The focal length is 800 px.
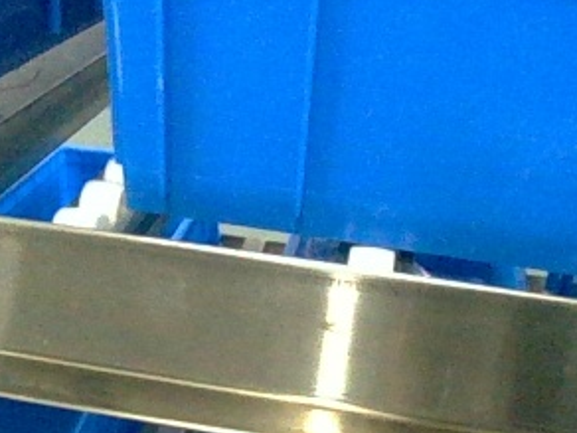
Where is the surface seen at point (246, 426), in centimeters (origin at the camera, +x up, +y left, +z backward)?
(-9.1, 1.9, -33.9)

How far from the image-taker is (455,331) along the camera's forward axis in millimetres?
310

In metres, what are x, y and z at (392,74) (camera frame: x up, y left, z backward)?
(0.058, -0.042, -0.336)

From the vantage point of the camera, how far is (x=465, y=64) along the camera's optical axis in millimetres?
328

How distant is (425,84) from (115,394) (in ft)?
0.611

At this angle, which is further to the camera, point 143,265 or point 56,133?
point 56,133

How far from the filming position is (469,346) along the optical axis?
313 mm

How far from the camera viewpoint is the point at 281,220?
37.7 centimetres

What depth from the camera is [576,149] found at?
336mm

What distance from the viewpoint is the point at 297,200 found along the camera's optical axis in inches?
14.45

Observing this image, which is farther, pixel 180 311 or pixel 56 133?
pixel 56 133

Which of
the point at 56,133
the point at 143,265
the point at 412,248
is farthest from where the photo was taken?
the point at 56,133

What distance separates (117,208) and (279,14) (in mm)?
120

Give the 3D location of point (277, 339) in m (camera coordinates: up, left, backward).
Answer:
(-0.050, 0.004, -0.322)

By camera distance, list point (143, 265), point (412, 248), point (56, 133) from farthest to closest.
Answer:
point (56, 133), point (412, 248), point (143, 265)

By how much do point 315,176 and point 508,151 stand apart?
84 millimetres

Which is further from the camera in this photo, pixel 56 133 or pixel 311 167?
pixel 56 133

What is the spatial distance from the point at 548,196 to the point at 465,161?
0.040 metres

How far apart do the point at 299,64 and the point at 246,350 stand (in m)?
0.121

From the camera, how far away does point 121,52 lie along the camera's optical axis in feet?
1.150

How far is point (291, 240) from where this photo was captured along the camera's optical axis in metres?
0.383

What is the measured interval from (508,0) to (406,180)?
85 mm

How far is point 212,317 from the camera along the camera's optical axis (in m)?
0.323
